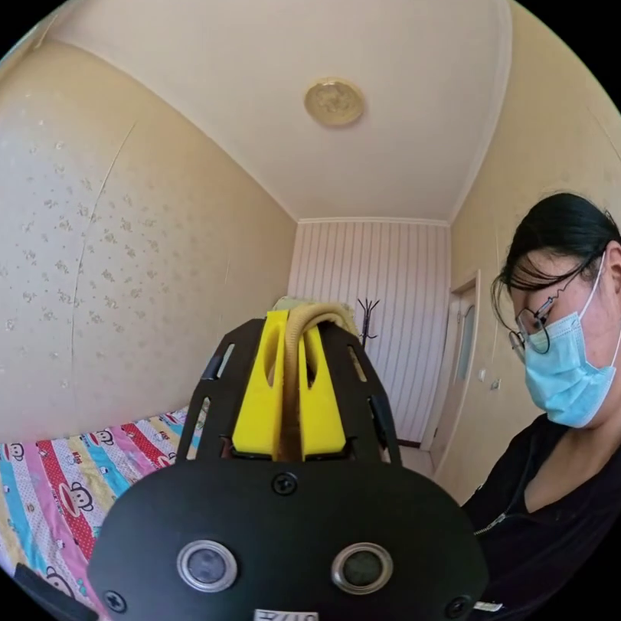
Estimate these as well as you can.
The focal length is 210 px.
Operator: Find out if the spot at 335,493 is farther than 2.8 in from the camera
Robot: No
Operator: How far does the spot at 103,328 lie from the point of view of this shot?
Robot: Roughly 0.983 m.
